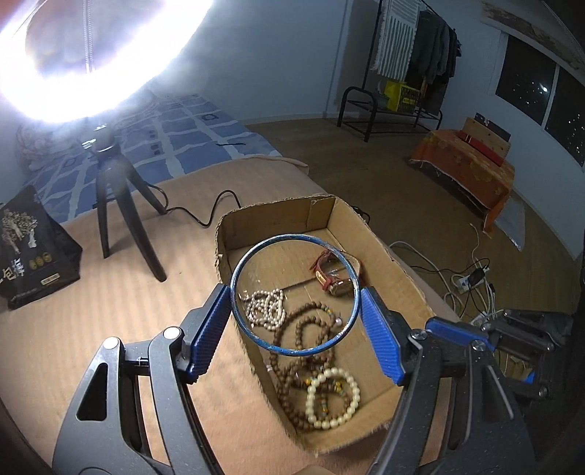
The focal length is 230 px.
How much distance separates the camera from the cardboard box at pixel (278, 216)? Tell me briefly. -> Approximately 29.6 cm.
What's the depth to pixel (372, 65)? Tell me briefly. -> The camera is 130.5 cm from pixel (372, 65).
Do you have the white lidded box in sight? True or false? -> False
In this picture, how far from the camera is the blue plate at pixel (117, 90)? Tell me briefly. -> I'd need a view that shows the blue plate, and this one doesn't.
